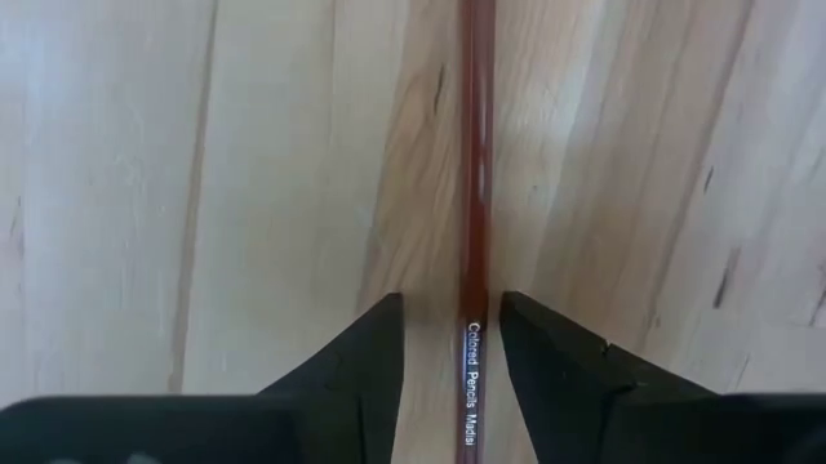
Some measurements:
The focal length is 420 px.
- end effector lateral offset to the red pencil @ (474, 193): 3mm to the right.
- the red pencil @ (474, 193) depth: 97mm.
